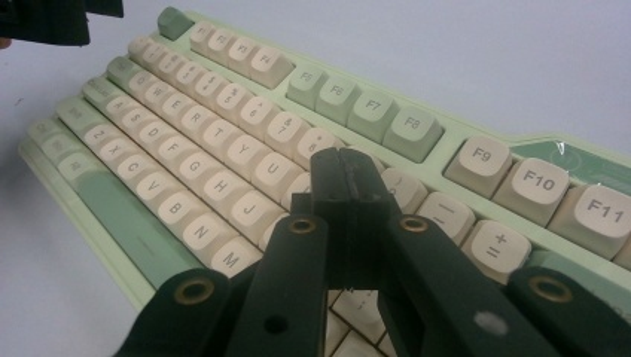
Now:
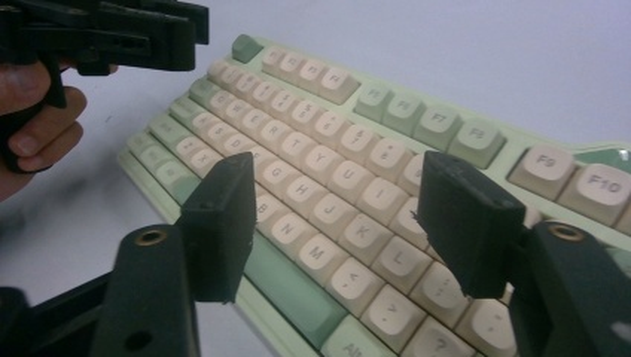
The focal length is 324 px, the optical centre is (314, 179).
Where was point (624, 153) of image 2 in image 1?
[560, 147]
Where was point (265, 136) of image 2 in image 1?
[186, 123]
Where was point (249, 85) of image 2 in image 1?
[173, 65]
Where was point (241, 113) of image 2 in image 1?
[162, 98]
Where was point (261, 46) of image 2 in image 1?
[191, 22]
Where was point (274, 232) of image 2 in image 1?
[186, 236]
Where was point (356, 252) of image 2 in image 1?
hidden
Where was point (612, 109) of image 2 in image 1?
[554, 98]
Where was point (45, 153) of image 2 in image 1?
out of view
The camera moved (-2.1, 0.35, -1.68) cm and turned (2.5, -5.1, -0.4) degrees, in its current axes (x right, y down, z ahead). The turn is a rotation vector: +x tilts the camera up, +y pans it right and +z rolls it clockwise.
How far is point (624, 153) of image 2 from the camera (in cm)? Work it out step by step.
Match in image 1: (560, 147)
Lens distortion: small
With the camera's turn undone = (560, 147) rotated by (-2.5, 5.1, 0.4) degrees = (608, 161)
Parallax in x = 608 - 624 = -16 px
Pixels from centre = 608 - 314 = 294 px
Depth = (focal length * move right - pixels from centre * move ahead) / parallax = (324 * (-2.1) - 294 * (-1.68)) / (-16) = (-680.4 - (-493.92)) / (-16) = -186.48 / (-16) = 11.7 cm
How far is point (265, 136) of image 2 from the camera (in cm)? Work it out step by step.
Match in image 1: (186, 123)
Lens distortion: small
With the camera's turn undone = (186, 123) rotated by (-2.5, 5.1, 0.4) degrees = (219, 138)
Parallax in x = 219 - 265 = -46 px
Pixels from centre = 219 - 314 = -95 px
Depth = (focal length * move right - pixels from centre * move ahead) / parallax = (324 * (-2.1) - (-95) * (-1.68)) / (-46) = (-680.4 - 159.6) / (-46) = -840 / (-46) = 18.3 cm
